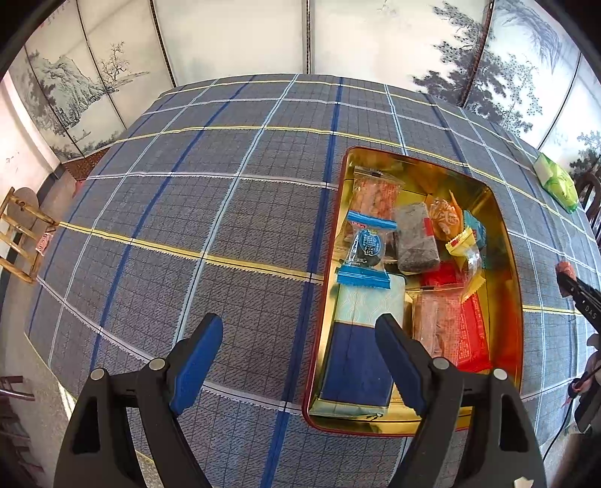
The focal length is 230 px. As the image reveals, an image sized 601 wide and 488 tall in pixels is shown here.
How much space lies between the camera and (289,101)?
13.80 inches

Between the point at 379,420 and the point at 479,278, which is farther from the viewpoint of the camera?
the point at 479,278

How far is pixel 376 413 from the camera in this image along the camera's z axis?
129 millimetres

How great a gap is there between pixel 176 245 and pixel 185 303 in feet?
0.216

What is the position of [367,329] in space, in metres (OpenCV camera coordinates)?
(0.050, 0.055, 0.159)

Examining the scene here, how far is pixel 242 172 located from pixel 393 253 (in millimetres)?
192

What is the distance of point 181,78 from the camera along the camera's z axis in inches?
22.48

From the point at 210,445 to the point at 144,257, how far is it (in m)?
0.197

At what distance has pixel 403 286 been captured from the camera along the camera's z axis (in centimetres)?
17.5

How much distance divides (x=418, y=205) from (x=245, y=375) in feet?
0.675

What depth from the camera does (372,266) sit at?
6.75 inches

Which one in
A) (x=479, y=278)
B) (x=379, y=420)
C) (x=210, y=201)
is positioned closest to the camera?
(x=379, y=420)

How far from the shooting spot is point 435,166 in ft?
0.648

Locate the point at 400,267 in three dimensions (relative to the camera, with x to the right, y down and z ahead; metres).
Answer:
(0.084, 0.010, 0.178)

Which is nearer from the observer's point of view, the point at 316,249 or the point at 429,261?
the point at 429,261

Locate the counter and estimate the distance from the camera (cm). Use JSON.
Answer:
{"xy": [195, 210], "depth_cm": 23.5}

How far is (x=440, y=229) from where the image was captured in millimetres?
194

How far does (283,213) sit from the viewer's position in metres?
0.229
